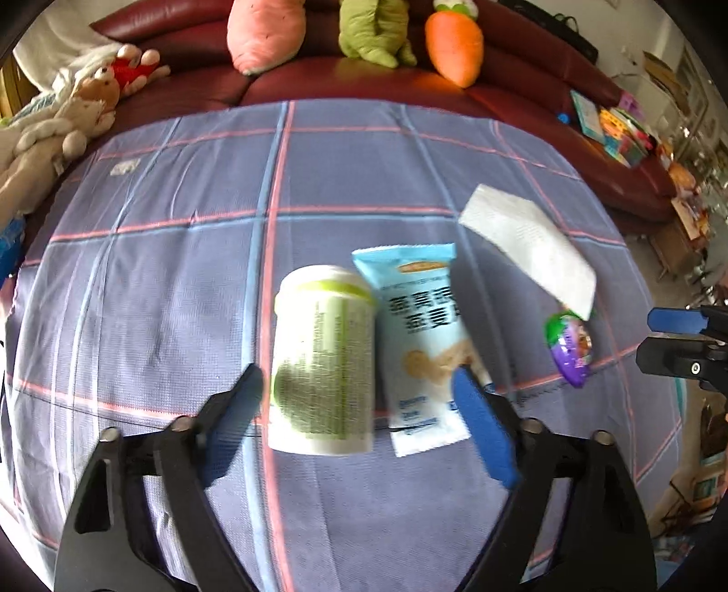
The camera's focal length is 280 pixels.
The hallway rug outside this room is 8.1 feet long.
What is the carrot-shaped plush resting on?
The dark red sofa
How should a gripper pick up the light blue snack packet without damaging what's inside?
Grip it gently so the contents aren't crushed.
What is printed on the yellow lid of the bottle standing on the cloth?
The lid is white, not yellow
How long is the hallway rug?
8.1 feet
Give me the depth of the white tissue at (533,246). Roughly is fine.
~19 cm.
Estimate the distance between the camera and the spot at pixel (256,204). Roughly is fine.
~22 cm.
